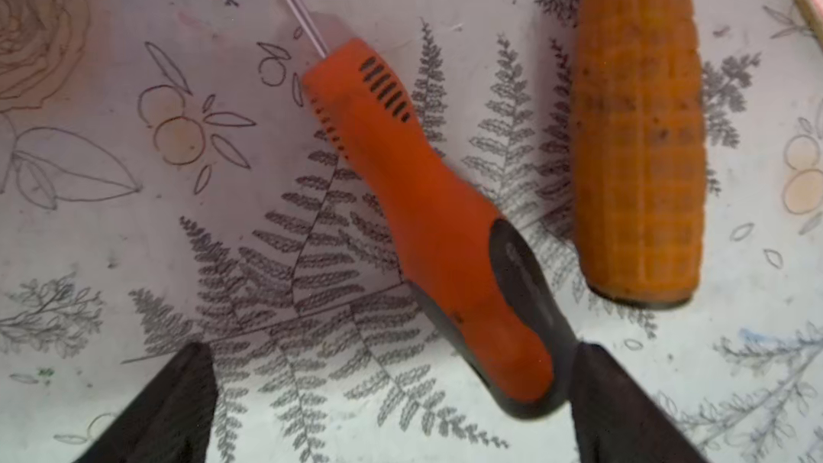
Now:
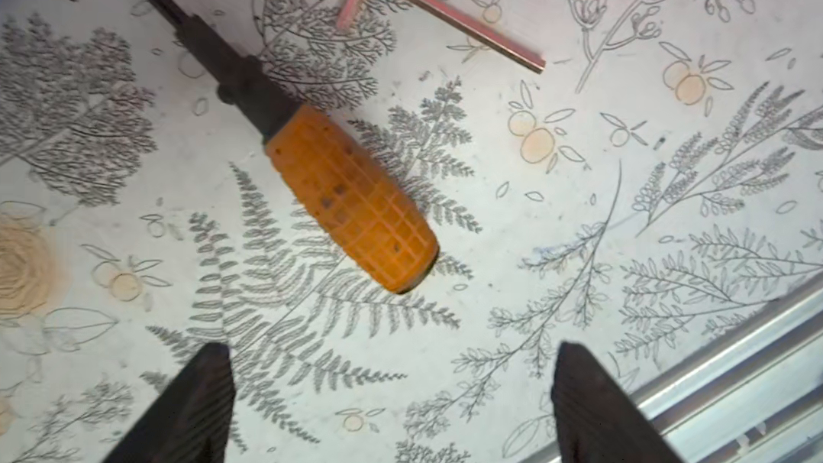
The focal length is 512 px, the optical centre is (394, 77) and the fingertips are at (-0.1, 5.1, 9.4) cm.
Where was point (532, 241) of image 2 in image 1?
[744, 318]
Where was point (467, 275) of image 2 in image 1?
[649, 331]
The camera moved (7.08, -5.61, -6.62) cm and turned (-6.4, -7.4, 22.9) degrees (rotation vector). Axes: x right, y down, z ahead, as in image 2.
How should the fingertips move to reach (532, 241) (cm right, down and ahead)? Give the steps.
In image 1: (744, 318)
Lens distortion: small
Without the rotation = (744, 318) rotated by (6.4, 7.4, -22.9) degrees = (900, 98)
Shift in x = 900 − 532 = 368 px
Pixels from centre = 900 − 394 = 506 px
Depth = (focal length × move right − pixels from centre × move ahead) / shift = (512 × 7.08 − 506 × (-6.62)) / 368 = (3624.96 − (-3349.72)) / 368 = 6974.68 / 368 = 19.0 cm
Right of the camera ≈ 5.1 cm
Down from the camera ≈ 5.6 cm
From the fingertips = (right, down, depth) − fingertips = (5.1, 5.6, 19.0) − (-0.1, 5.1, 9.4) = (5.2, 0.5, 9.6) cm
Is that point where the fingertips would close? no
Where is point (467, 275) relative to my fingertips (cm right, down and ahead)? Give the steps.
In image 1: (649, 331)
Lens distortion: small
Without the rotation = (649, 331) rotated by (6.4, 7.4, -22.9) degrees = (799, 147)
Shift in x = 799 − 467 = 332 px
Pixels from centre = 799 − 394 = 405 px
Depth = (focal length × move right − pixels from centre × move ahead) / shift = (512 × 7.08 − 405 × (-6.62)) / 332 = (3624.96 − (-2681.1)) / 332 = 6306.06 / 332 = 19.0 cm
Right of the camera ≈ 2.7 cm
Down from the camera ≈ 6.9 cm
From the fingertips = (right, down, depth) − fingertips = (2.7, 6.9, 19.0) − (-0.1, 5.1, 9.4) = (2.8, 1.8, 9.6) cm
Is that point where the fingertips would close? no
